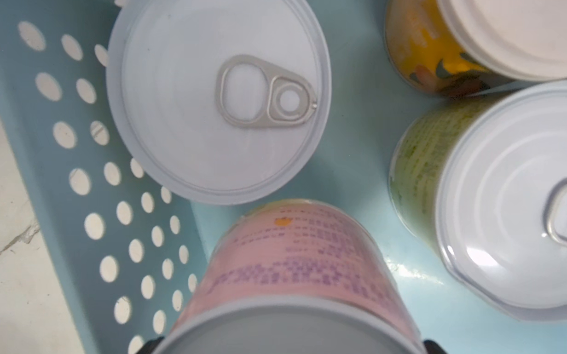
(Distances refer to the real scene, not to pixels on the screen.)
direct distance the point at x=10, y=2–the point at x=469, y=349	24.6 cm
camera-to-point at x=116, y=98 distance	10.7 cm
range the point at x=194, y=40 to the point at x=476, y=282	12.2 cm
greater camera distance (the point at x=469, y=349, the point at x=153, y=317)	the point at x=469, y=349
